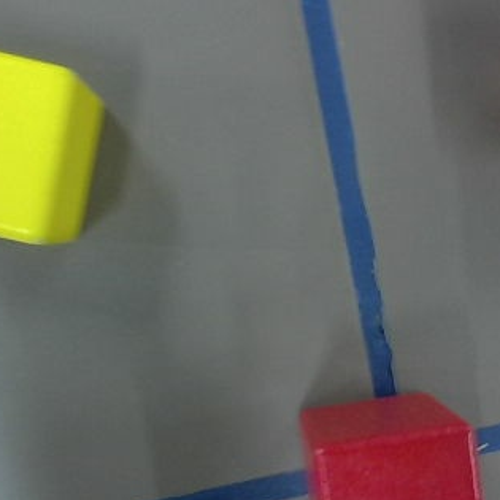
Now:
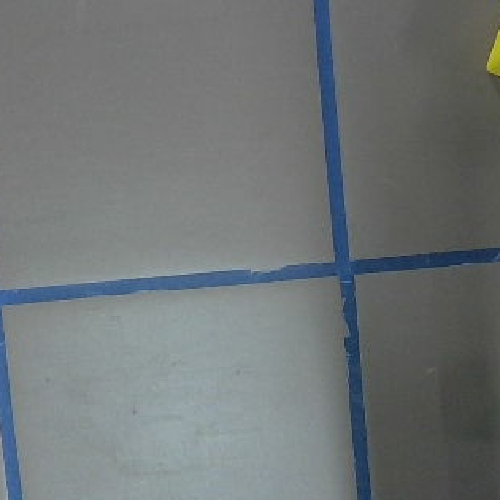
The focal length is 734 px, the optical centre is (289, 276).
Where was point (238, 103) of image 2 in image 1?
out of view
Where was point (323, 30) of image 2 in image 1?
out of view
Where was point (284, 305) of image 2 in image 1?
out of view
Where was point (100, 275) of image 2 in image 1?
out of view
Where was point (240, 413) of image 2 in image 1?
out of view
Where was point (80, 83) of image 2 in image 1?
out of view
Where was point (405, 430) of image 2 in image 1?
out of view
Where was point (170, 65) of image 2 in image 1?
out of view
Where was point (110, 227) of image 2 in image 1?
out of view
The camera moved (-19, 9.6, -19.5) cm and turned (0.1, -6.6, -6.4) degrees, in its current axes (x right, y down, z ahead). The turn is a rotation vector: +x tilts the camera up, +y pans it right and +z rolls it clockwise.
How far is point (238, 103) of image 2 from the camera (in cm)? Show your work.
In image 1: out of view, so can't triangulate
Depth ≈ 48.3 cm
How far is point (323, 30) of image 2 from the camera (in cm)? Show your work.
In image 1: out of view, so can't triangulate
Depth ≈ 47.8 cm
